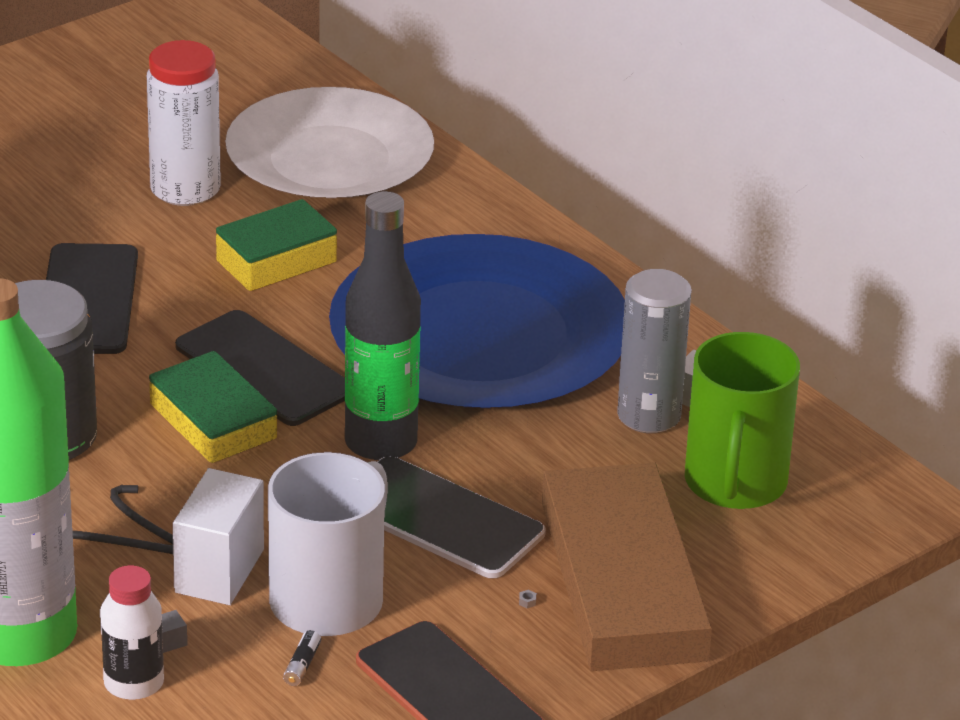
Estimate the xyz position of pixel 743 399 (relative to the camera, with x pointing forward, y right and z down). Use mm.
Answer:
(2593, 206, 31)

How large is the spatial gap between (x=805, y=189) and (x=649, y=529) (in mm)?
480

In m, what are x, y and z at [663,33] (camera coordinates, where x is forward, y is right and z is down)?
(3.018, 0.167, -0.298)

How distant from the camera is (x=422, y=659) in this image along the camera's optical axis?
2483 millimetres

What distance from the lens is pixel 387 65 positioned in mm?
3410

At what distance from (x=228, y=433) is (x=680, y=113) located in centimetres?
60.3

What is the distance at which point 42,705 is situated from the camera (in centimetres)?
244.1

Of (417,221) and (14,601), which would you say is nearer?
(14,601)

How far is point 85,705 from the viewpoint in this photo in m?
2.44

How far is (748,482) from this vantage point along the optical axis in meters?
2.64

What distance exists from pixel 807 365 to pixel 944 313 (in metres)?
0.21

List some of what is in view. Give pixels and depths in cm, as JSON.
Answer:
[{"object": "nut", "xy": [527, 599], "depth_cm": 254.6}, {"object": "bottle", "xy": [132, 635], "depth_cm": 241.3}]

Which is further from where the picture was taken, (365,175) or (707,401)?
(365,175)

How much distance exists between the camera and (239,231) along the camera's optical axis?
114.03 inches

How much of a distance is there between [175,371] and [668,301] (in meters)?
0.41

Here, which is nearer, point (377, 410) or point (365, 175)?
point (377, 410)

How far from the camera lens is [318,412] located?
273.8 cm

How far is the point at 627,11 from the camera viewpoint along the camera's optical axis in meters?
3.05
